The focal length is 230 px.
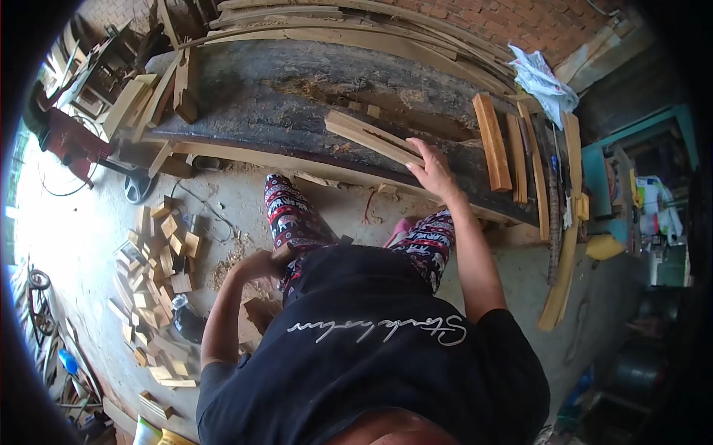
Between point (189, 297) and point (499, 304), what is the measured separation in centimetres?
143.7

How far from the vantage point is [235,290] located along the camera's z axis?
1.260ft

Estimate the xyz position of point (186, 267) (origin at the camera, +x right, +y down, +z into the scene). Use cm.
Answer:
(-95.2, 24.8, 100.5)

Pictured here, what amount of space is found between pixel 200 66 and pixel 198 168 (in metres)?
0.77

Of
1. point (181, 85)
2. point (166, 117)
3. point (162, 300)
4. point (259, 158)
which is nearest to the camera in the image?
point (181, 85)

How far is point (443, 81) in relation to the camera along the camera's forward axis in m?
0.55

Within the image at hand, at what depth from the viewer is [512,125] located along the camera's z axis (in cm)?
54.4

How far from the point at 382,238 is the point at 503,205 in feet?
2.32

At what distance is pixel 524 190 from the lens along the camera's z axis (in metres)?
0.51

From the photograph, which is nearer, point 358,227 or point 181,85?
point 181,85

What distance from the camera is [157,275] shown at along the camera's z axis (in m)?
0.95

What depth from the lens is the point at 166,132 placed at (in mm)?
463

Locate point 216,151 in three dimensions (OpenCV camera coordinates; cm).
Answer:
(-52.4, -26.9, 71.0)

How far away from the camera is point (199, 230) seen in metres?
1.06

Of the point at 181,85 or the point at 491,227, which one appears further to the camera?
the point at 491,227

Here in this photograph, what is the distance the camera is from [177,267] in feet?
3.23

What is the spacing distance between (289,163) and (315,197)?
0.47m

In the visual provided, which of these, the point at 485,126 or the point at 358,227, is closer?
the point at 485,126

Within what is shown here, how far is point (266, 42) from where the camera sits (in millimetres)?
532

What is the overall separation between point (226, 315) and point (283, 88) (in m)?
0.57

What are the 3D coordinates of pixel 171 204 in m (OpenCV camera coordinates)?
(-1.145, -0.118, 1.068)

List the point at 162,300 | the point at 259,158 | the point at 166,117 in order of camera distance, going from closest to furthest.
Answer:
the point at 166,117 → the point at 259,158 → the point at 162,300

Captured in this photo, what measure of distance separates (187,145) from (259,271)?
0.60 metres
